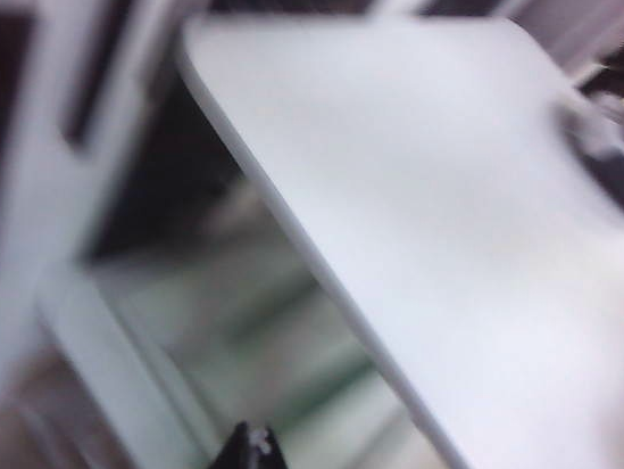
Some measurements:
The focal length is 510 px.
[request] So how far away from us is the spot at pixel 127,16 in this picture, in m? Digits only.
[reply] 0.331
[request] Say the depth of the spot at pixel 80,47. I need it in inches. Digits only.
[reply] 13.2
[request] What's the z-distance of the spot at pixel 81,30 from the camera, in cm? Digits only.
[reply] 32.6
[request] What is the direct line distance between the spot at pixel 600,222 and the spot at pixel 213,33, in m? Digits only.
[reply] 0.461
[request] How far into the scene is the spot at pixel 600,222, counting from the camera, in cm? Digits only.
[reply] 58.3
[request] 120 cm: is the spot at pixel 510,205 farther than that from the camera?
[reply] no
